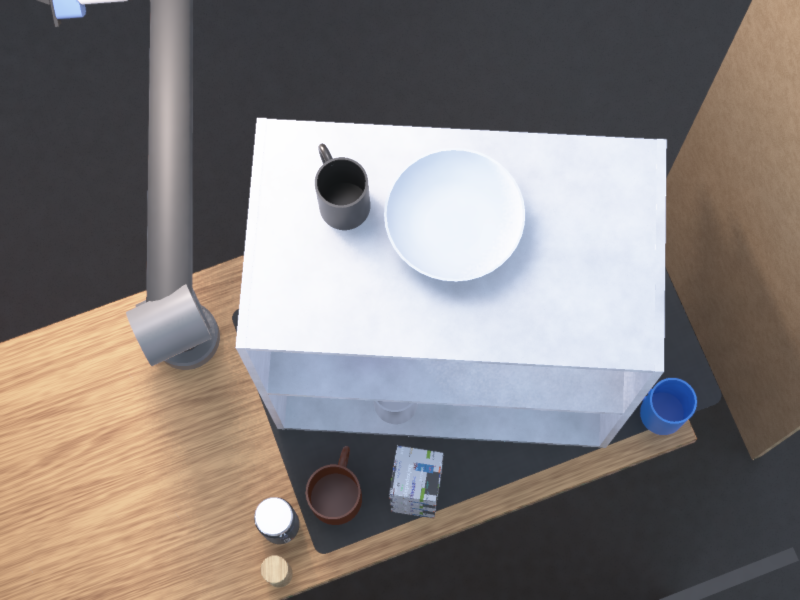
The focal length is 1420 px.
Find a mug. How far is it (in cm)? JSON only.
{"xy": [341, 190], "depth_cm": 180.1}
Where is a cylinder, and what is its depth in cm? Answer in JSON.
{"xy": [276, 571], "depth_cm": 213.6}
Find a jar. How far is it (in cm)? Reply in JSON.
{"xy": [276, 520], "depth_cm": 212.9}
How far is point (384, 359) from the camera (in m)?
2.022
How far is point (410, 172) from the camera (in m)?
1.772
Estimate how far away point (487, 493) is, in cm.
225.1
